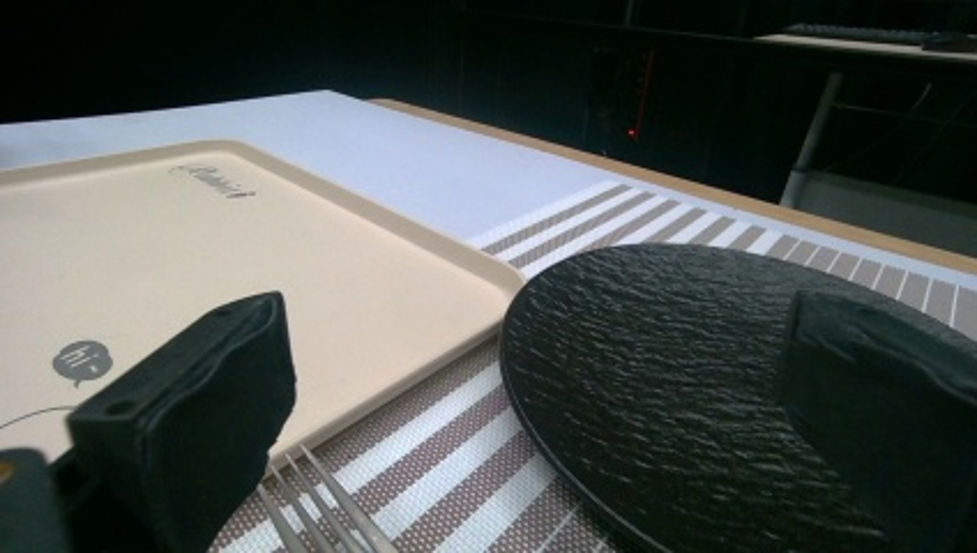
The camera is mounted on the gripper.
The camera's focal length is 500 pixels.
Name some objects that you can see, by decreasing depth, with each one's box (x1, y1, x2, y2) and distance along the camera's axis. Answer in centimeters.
1. black keyboard: [781, 23, 933, 46]; 102.4 cm
2. beige tray: [0, 141, 523, 461]; 28.4 cm
3. black round plate: [500, 244, 894, 553]; 21.1 cm
4. striped placemat: [212, 182, 977, 551]; 17.9 cm

